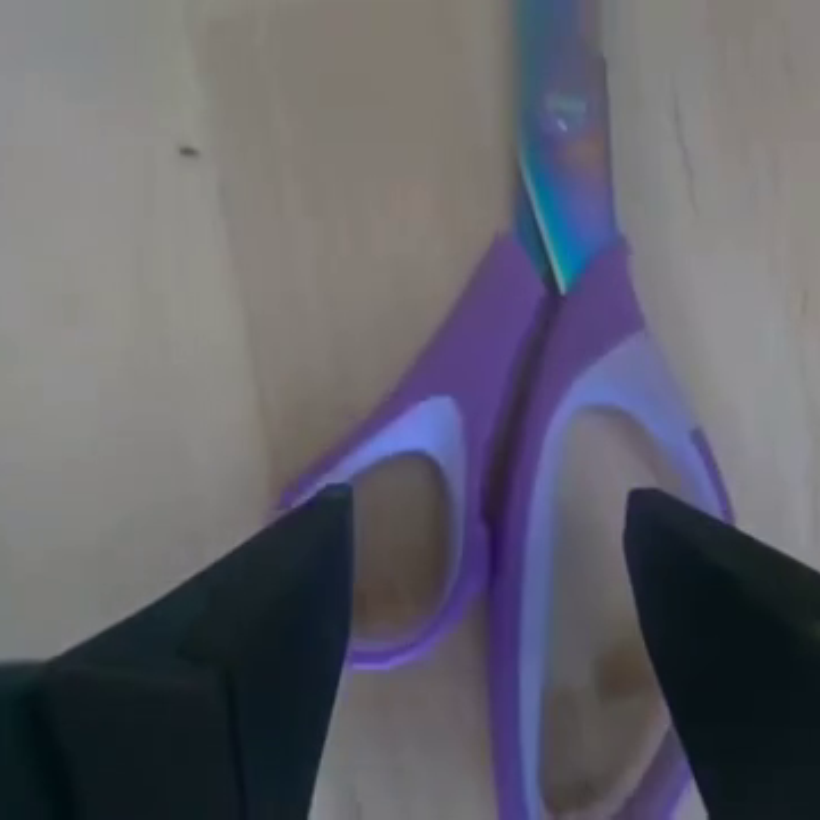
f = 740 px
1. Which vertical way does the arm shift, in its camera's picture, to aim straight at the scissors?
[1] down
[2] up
2
